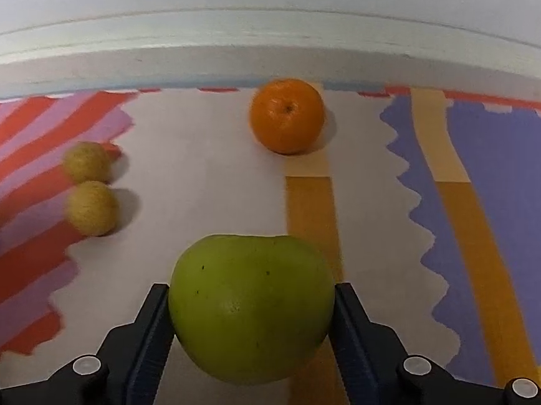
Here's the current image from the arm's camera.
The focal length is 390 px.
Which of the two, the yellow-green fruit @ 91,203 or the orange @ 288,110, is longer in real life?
the orange
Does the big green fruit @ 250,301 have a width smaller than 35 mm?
nope
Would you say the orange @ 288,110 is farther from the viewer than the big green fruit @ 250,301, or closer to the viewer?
farther
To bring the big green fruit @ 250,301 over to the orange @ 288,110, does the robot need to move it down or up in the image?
up
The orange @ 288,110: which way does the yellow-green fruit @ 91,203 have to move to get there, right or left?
right
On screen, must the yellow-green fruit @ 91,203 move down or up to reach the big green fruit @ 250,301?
down
